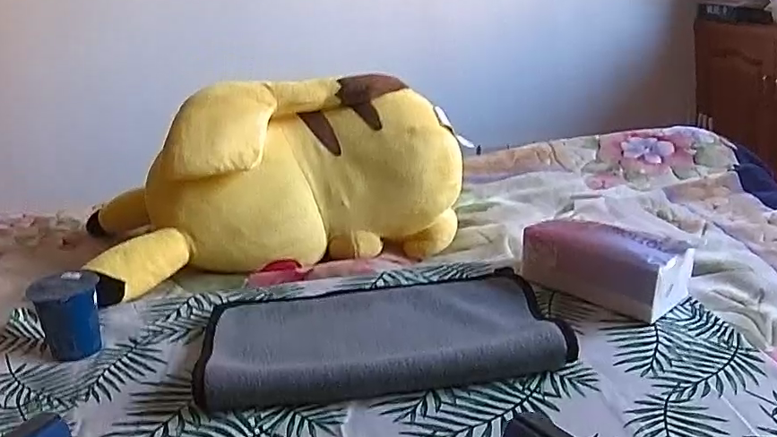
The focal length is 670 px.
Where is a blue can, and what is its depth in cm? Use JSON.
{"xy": [63, 301], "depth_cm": 53.8}
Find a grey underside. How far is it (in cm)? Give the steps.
Position in the image: (357, 346)
Endpoints: (206, 361), (554, 323)
Size in the image = √((554 − 206)² + (361 − 323)²) = 350 px
Physical size ≈ 26.6 cm
Distance = focal length × physical size ÷ size in the image = 670 × 26.6 ÷ 350 = 50.9 cm
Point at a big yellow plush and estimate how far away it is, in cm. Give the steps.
Position in the image: (263, 172)
Endpoints: (255, 82), (280, 259)
Size in the image = √((280 − 255)² + (259 − 82)²) = 179 px
Physical size ≈ 20.5 cm
Distance = focal length × physical size ÷ size in the image = 670 × 20.5 ÷ 179 = 76.7 cm
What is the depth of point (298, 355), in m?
0.509
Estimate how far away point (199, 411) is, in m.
0.472
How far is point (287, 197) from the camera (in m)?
0.737
